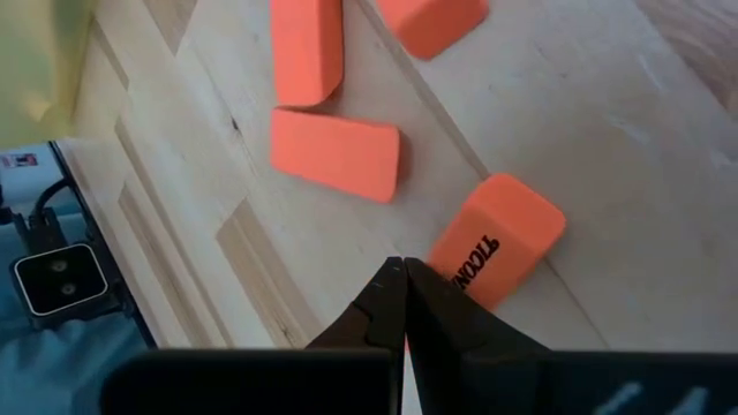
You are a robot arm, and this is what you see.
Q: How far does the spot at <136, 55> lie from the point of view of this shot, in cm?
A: Roughly 19.3 cm.
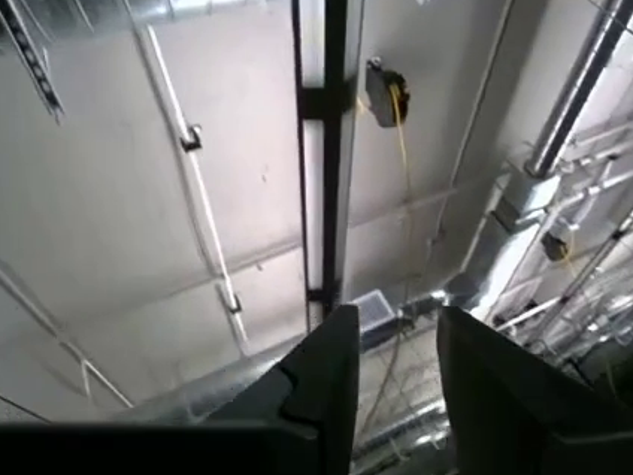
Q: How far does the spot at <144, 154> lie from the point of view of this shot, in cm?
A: Roughly 215.3 cm.
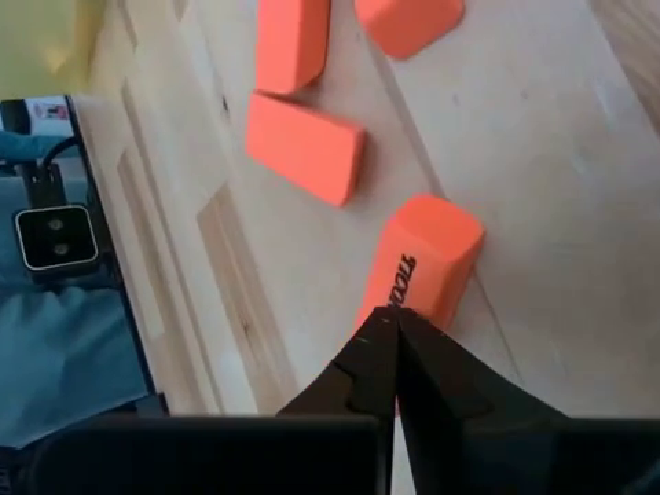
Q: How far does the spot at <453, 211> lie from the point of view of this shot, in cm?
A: Roughly 10.4 cm.
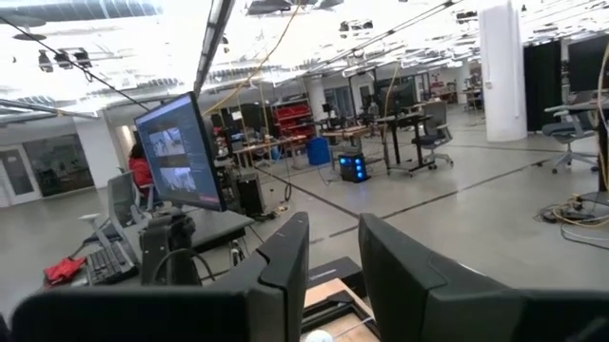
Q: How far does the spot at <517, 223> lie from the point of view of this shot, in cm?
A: Roughly 284.8 cm.
